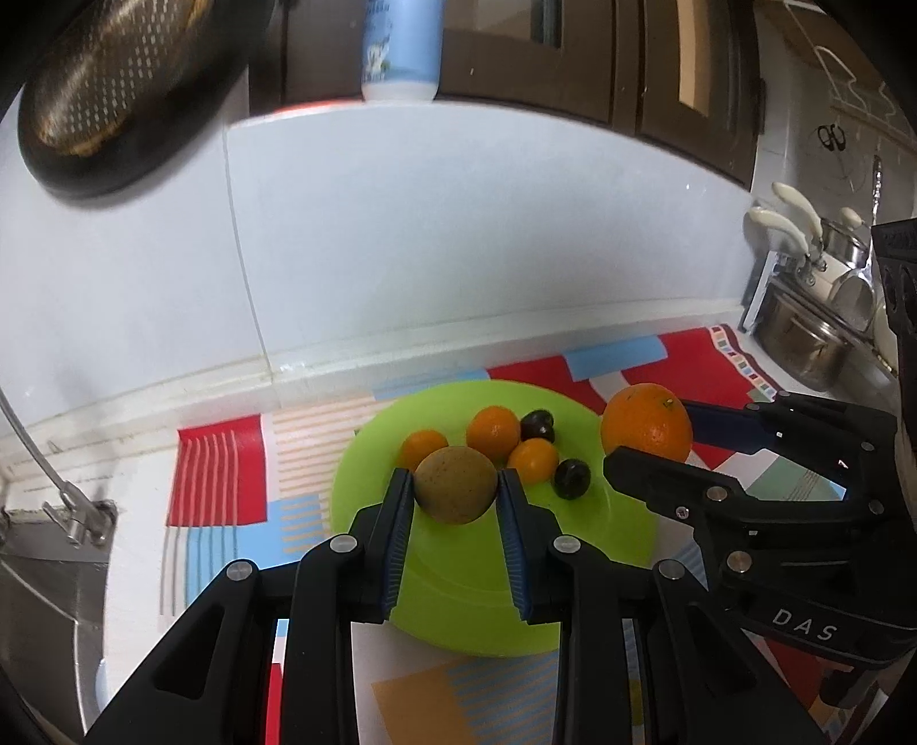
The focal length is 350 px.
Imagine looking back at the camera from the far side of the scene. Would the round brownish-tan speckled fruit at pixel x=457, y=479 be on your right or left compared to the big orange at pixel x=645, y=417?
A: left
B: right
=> B: right
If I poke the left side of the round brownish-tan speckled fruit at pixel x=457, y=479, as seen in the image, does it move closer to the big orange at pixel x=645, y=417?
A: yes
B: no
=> A: yes
